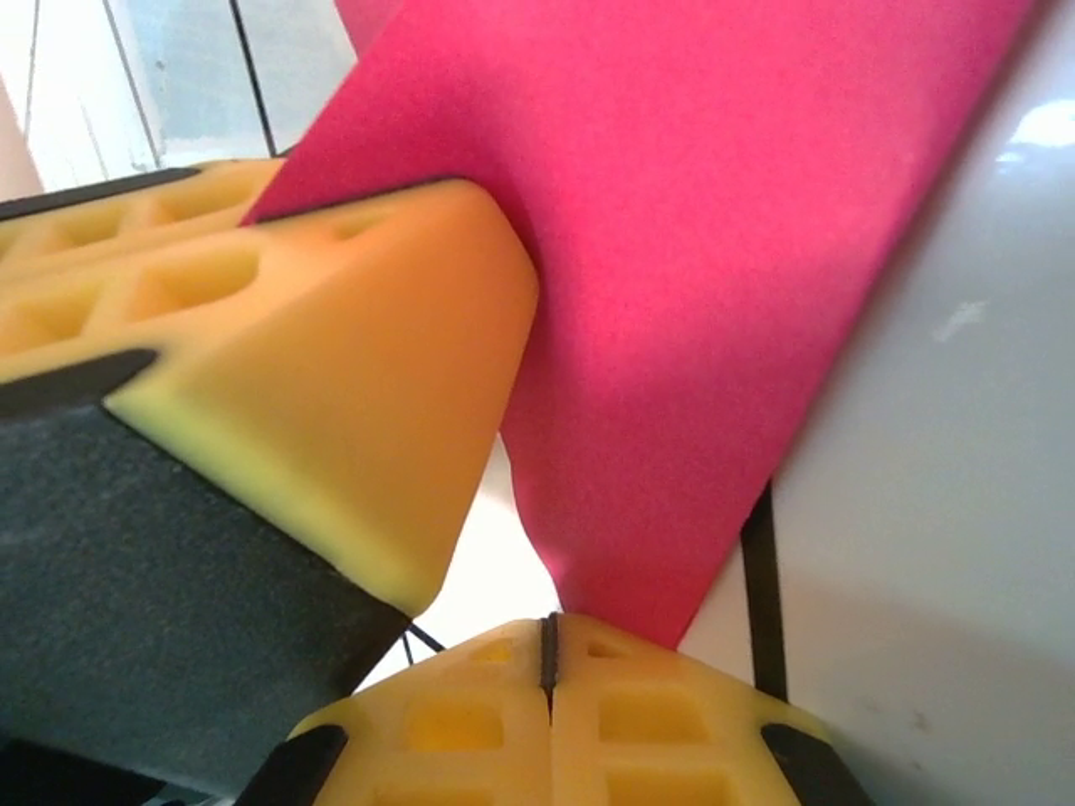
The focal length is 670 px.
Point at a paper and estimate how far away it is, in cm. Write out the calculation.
Pixel: (706, 252)
Opposite edges: (362, 59), (849, 331)
Apparent size = sqrt((849 - 362)**2 + (331 - 59)**2) = 558 px
Physical size ~ 4.9 cm
Depth = focal length * physical size / apparent size = 670 * 4.9 / 558 = 5.9 cm
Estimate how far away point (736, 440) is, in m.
0.061
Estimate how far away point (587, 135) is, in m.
0.061
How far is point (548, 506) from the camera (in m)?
0.087
